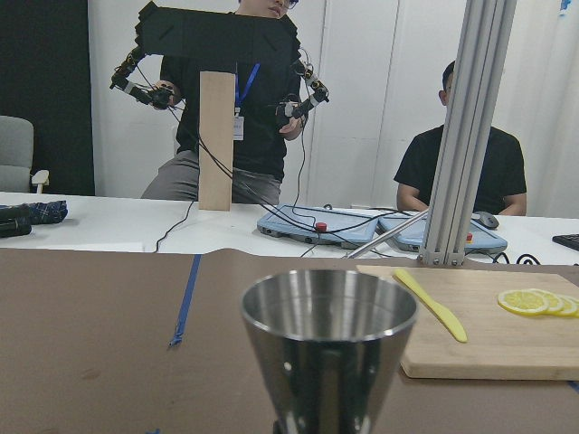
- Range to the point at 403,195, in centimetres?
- About 184 centimetres
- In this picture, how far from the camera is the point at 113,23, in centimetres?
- About 222 centimetres
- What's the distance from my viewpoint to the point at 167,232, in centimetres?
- About 105 centimetres
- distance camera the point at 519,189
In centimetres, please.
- About 172 centimetres
